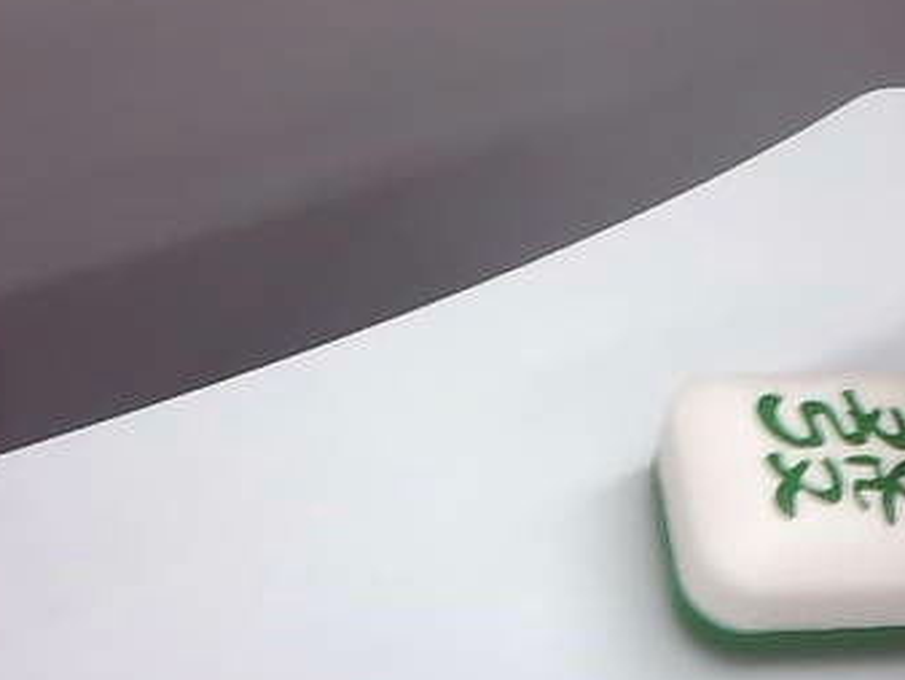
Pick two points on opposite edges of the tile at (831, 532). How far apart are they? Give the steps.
Actual span ≈ 8.6 cm
Endpoints: (818, 371), (840, 633)
Apparent span = sqrt((840 - 818)^2 + (633 - 371)^2) = 263 px
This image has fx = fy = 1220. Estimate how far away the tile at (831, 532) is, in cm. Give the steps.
Distance = focal length * actual span / apparent span = 1220 * 8.6 / 263 = 39.9 cm
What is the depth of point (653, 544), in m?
0.428
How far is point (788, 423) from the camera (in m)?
0.396
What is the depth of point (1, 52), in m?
0.701
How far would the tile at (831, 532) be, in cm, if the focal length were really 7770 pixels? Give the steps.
Distance = focal length * actual span / apparent span = 7770 * 8.6 / 263 = 254.1 cm
